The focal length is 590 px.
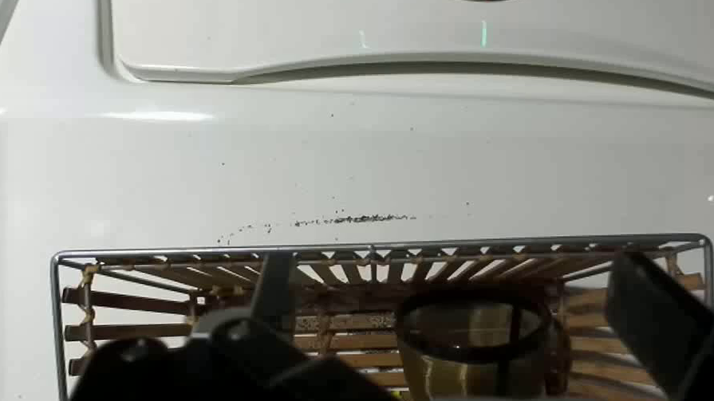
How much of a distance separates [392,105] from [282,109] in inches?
2.86

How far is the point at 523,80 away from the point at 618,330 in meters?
0.276

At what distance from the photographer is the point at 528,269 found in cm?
36.0

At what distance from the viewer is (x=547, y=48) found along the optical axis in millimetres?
403

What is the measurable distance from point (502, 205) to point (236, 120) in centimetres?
18.6

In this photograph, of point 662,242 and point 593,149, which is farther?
point 593,149

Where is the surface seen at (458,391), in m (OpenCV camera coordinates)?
(0.055, 0.105, 0.321)

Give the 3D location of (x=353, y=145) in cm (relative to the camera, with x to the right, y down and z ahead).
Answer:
(-0.2, -3.7, 38.9)

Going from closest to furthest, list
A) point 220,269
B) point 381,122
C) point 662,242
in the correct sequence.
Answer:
point 662,242, point 220,269, point 381,122

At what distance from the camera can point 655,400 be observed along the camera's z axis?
327 millimetres

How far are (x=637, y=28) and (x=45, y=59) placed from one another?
412mm

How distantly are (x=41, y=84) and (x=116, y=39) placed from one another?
0.186 feet

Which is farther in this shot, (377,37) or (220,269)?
(377,37)

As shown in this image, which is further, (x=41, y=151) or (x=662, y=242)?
(x=41, y=151)

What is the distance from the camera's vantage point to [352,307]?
0.403m

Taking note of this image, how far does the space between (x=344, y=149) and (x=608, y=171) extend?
6.93 inches

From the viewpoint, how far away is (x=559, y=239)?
30.5 centimetres

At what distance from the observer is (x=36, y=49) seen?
39.6 cm

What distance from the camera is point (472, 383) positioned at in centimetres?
31.6

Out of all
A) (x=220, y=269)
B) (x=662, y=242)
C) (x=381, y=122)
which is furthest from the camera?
(x=381, y=122)

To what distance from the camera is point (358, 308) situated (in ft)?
1.324

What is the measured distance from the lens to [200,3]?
422 millimetres

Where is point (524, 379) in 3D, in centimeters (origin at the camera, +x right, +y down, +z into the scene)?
(9.0, 9.7, 31.7)
